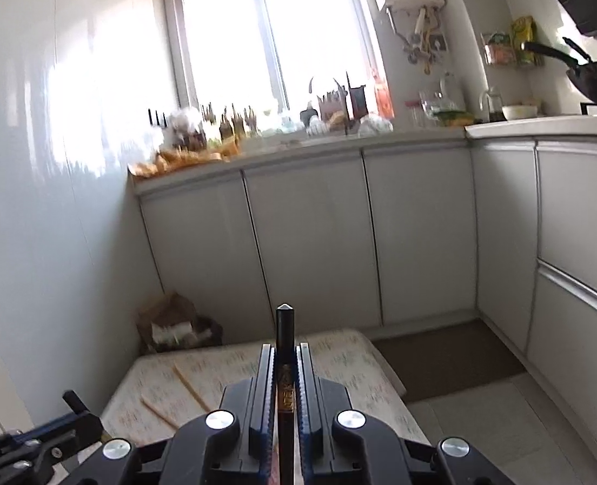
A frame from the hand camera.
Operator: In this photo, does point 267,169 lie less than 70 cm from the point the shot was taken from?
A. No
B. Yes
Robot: A
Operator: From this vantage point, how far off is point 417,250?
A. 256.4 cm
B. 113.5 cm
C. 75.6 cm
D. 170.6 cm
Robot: B
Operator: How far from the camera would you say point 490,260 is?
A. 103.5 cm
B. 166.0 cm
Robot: A
